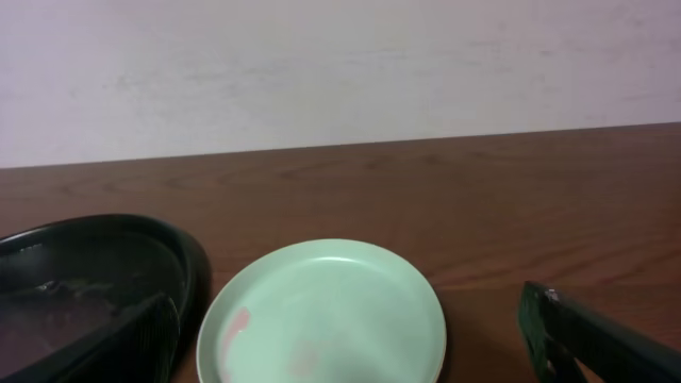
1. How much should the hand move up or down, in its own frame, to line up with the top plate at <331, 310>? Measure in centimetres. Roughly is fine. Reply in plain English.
The up/down offset of the top plate at <331, 310> from the tool axis, in the gripper frame, is 15 centimetres down.
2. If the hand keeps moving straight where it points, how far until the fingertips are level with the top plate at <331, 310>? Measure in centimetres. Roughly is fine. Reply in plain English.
The along-axis distance from the fingertips to the top plate at <331, 310> works out to 16 centimetres.
